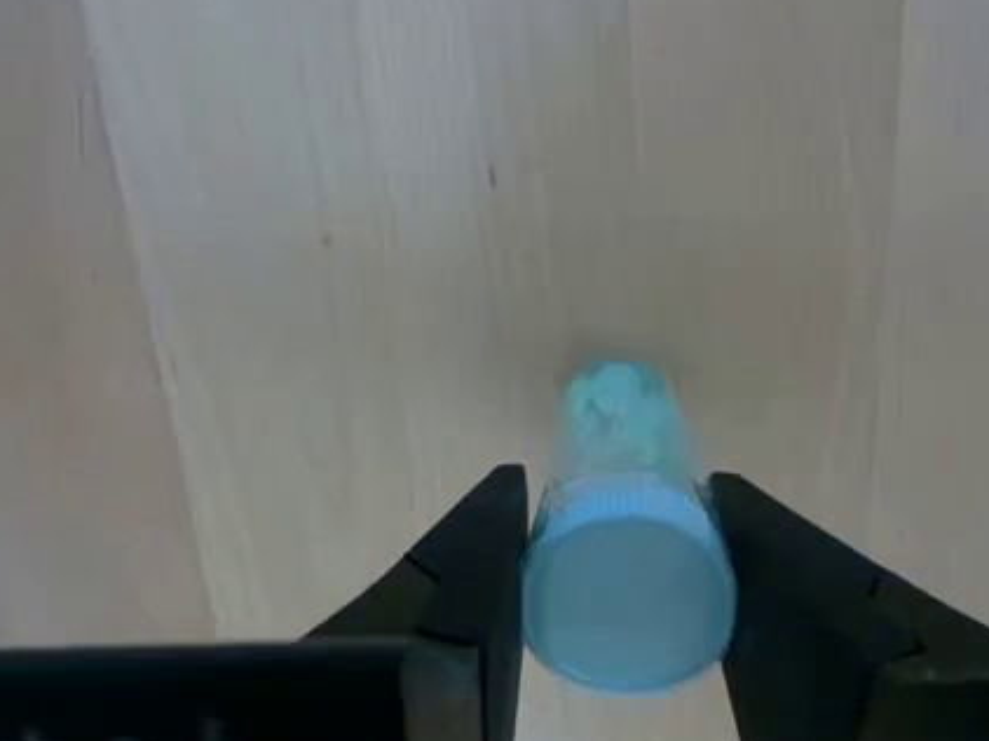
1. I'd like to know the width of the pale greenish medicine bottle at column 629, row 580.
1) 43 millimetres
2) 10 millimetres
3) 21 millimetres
3
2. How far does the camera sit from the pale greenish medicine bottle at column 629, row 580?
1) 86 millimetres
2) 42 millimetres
1
